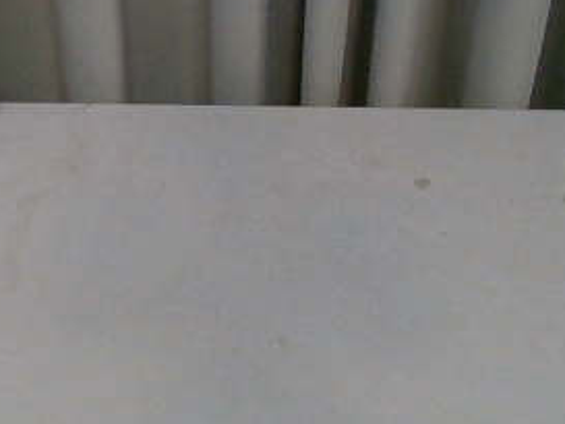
Give the depth of the spot at pixel 414,114 relative to the camera. I need it in millimetres. Answer in JSON.
Answer:
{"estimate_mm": 572}
How far off is the spot at pixel 497,218 from whoever took this picture? I need it in millimetres. Answer in JSON.
Answer:
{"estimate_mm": 461}
Of the spot at pixel 123,162 and the spot at pixel 340,288, which is a longer way from the camera? Answer in JSON.
Answer:
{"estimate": "spot at pixel 123,162"}
